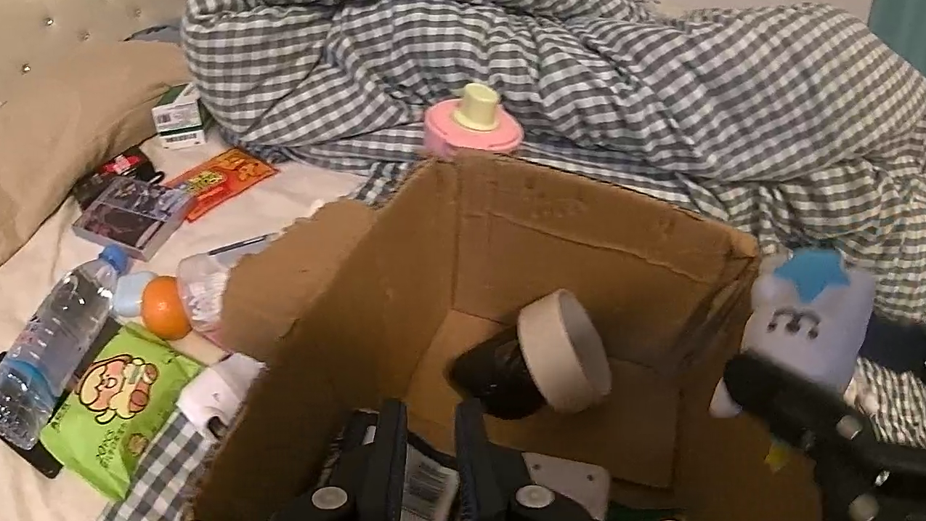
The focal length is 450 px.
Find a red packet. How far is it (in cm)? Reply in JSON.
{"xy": [232, 170], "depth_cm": 52.1}
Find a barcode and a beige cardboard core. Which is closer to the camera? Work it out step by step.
Barcode: pixel (426, 482), depth ~ 23.1 cm
Beige cardboard core: pixel (563, 351), depth ~ 25.6 cm
Comparison: 23.1 < 25.6
Closer to the camera: barcode
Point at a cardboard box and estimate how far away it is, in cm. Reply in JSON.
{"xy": [357, 308], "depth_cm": 22.0}
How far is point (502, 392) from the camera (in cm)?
28.2
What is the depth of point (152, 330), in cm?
32.7
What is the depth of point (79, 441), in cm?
23.8
